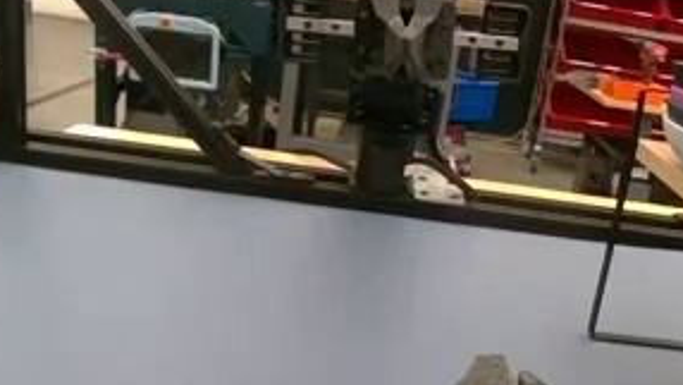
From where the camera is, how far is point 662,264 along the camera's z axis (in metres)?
0.692

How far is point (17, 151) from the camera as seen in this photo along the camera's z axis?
76.4cm

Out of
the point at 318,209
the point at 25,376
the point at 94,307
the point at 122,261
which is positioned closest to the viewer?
the point at 25,376

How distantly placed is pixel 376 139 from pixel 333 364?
1.063 ft

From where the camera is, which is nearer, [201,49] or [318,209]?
[318,209]

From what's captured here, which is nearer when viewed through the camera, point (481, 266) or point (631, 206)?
point (481, 266)

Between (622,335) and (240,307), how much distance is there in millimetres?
271

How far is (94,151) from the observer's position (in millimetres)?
781

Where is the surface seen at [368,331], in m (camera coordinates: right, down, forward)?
(0.019, 0.092, 0.507)

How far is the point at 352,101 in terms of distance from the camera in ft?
2.405

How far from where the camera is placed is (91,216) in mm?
650

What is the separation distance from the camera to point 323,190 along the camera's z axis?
0.740m

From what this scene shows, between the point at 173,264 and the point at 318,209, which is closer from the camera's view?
the point at 173,264

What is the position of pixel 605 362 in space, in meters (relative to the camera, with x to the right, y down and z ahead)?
(0.179, 0.114, 0.500)

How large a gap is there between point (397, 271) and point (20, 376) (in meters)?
0.291

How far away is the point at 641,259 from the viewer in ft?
2.296

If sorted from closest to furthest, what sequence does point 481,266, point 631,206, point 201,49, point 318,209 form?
1. point 481,266
2. point 318,209
3. point 631,206
4. point 201,49

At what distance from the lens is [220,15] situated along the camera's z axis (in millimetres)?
2651

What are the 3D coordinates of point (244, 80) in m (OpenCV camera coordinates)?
(-0.365, -0.432, 3.113)

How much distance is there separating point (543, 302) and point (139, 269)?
0.979 ft

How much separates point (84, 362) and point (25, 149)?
1.278 ft

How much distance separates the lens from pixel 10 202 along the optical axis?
2.158 ft

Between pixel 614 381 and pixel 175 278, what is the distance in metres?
0.306
